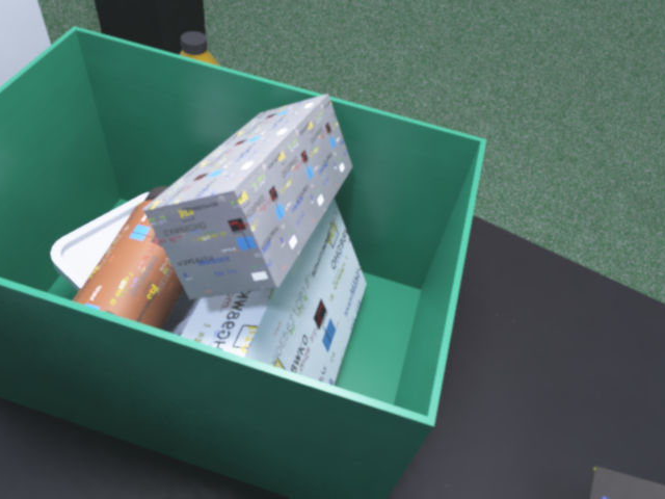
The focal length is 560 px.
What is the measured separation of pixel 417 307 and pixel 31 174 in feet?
1.315

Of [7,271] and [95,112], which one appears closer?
[7,271]

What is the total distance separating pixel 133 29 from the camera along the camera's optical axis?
69.21 inches

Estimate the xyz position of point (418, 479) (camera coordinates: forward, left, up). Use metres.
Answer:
(0.501, -0.077, -0.207)

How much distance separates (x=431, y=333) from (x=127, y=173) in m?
0.405

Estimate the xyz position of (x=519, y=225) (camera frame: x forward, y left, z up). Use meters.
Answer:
(1.808, -0.607, 0.079)

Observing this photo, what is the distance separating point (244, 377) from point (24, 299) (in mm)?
141

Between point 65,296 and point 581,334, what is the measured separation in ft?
1.825

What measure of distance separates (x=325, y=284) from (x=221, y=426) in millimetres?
158

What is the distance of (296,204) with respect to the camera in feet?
1.254

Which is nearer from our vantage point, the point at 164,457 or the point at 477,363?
the point at 164,457

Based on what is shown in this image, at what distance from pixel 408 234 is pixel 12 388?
0.386 meters

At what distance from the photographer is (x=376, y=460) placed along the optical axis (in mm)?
362

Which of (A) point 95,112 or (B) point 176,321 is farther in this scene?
(A) point 95,112

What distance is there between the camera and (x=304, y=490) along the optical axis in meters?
0.452

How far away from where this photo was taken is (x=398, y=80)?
225.0 centimetres

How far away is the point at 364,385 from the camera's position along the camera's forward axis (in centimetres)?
55.1

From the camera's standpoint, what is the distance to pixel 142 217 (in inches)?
17.38

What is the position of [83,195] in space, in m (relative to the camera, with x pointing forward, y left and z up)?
(0.591, 0.263, 0.056)

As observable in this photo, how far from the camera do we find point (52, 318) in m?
0.344

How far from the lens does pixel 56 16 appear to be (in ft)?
7.453
